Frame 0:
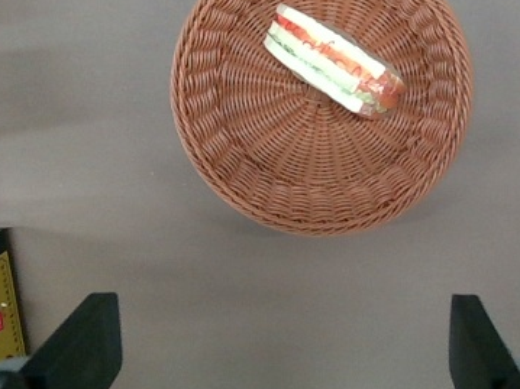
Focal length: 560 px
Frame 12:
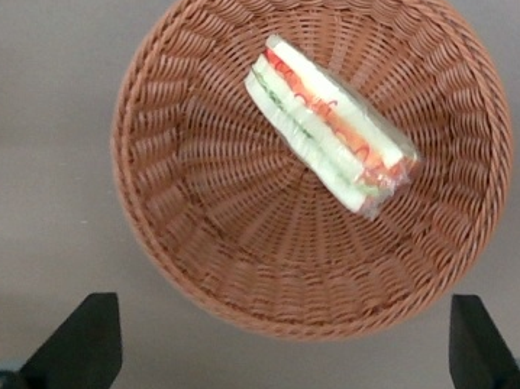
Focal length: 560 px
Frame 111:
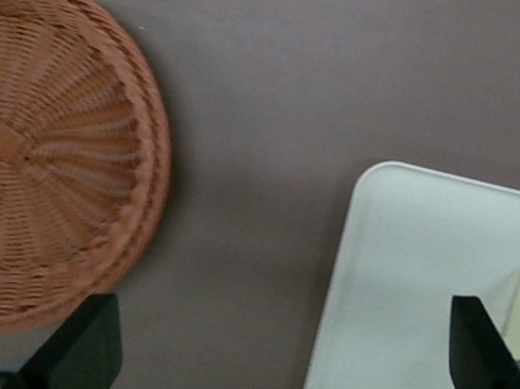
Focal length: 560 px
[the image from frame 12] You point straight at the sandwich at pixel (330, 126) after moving 1.3cm to the right and 1.7cm up.
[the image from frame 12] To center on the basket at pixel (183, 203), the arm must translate left.
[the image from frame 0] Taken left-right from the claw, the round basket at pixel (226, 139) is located 9.6cm to the left.
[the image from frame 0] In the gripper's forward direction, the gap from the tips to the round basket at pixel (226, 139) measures 43.1cm.
